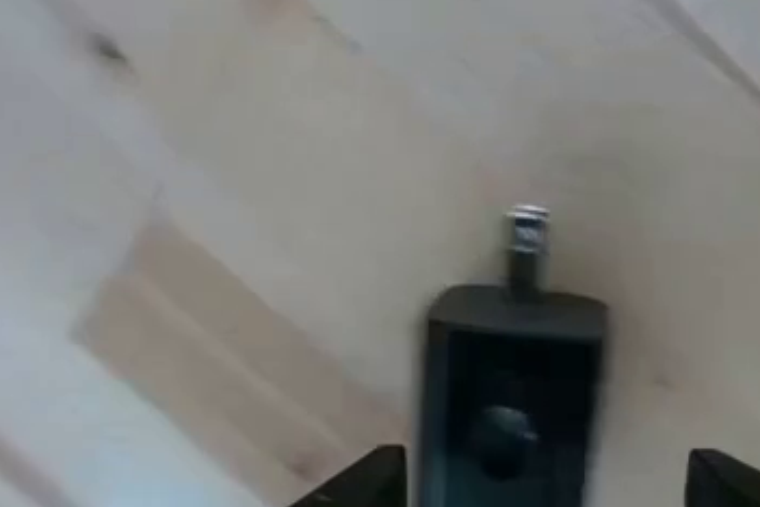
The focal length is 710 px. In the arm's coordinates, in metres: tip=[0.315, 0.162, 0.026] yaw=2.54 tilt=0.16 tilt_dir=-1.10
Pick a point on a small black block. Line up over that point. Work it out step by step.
Small black block: pixel (516, 414)
Where the gripper would land: (554, 445)
Error right in the picture: about -0.006 m
Error up in the picture: about 0.005 m
Picture right, in the arm's axes = (cos(yaw), sin(yaw)) = (cos(2.54), sin(2.54)) = (-0.824, 0.566)
Picture up, in the arm's axes = (-sin(yaw), cos(yaw)) = (-0.566, -0.824)
Move = error right * picture right + error up * picture up = -0.006 * (-0.824, 0.566) + 0.005 * (-0.566, -0.824) = (0.002, -0.008) m
New position = tip + move = (0.315, 0.162) + (0.002, -0.008) = (0.317, 0.154) m
Distance to move = sqrt(0.002^2 + (-0.008)^2) = 0.008 m
Already lined up (within 0.02 m)? 0.008 < 0.02, so yes
